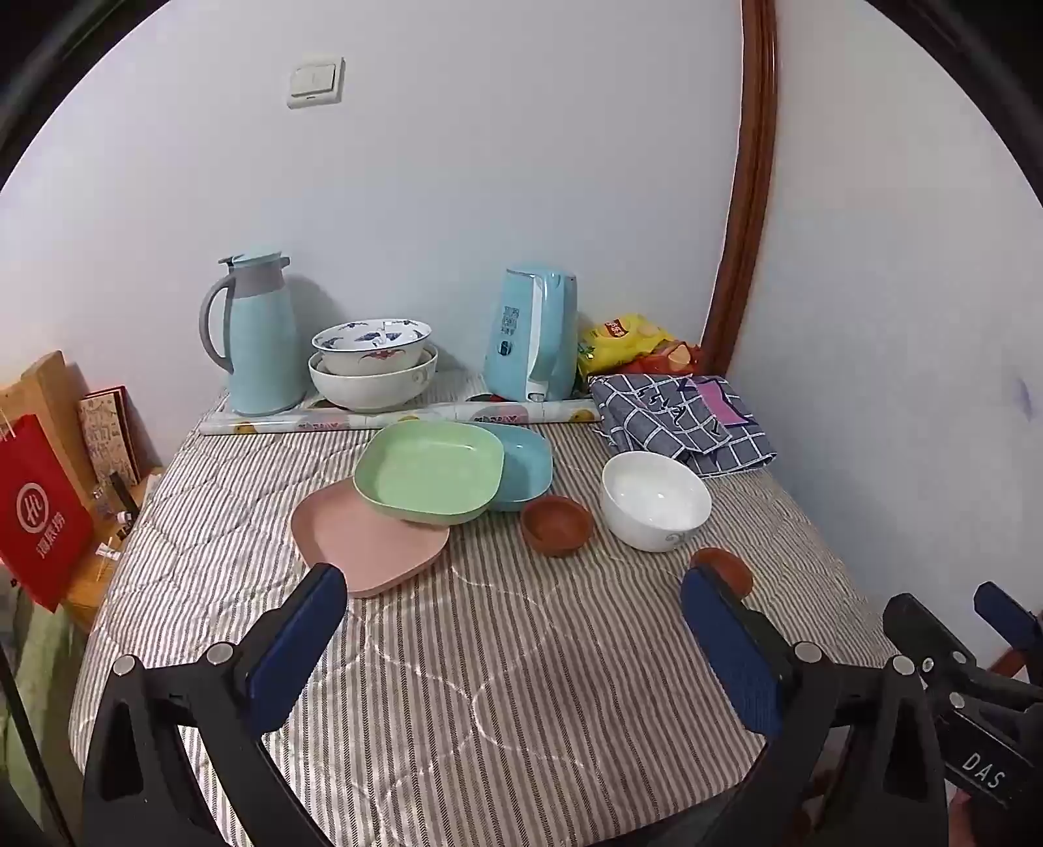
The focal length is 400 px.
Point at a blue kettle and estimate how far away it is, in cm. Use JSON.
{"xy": [530, 357], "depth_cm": 56.0}
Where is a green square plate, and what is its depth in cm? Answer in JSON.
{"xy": [425, 472], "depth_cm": 41.6}
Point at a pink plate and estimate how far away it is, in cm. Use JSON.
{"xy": [378, 551], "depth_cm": 35.8}
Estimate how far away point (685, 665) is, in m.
0.29
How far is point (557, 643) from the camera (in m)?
0.30
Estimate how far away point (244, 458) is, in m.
0.45
